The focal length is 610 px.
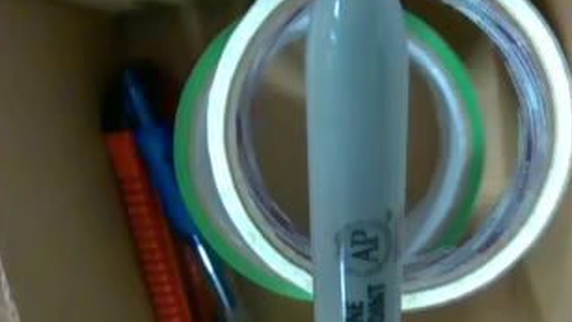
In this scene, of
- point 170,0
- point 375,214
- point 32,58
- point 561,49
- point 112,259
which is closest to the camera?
point 375,214

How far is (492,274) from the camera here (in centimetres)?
14.9

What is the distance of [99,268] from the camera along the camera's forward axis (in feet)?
0.58

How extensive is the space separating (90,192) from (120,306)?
0.115 ft

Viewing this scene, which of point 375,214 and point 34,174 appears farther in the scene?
point 34,174

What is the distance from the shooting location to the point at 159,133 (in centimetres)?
19.6

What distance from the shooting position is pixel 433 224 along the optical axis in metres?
0.17

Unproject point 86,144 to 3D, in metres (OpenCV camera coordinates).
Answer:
(-0.057, -0.004, 0.186)

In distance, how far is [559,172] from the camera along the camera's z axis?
142mm

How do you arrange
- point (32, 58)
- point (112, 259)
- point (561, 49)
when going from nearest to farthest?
1. point (561, 49)
2. point (32, 58)
3. point (112, 259)

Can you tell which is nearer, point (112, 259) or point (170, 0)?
point (112, 259)

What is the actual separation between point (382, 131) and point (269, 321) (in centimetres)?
18.0

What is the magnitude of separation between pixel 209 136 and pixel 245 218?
2.2 cm

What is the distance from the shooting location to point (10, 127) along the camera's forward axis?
0.496ft

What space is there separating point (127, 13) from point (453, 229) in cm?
13.2

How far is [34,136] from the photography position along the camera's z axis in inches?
6.29

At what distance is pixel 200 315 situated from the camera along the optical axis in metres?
0.22

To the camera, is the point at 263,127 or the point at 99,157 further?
the point at 263,127

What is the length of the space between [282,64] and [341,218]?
157 millimetres

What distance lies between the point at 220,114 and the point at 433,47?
0.06 metres

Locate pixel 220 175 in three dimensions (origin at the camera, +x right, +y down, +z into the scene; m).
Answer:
(-0.016, 0.004, 0.153)

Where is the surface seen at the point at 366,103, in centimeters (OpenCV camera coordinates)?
(0.9, -0.6, 6.9)

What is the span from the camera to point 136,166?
19.6cm
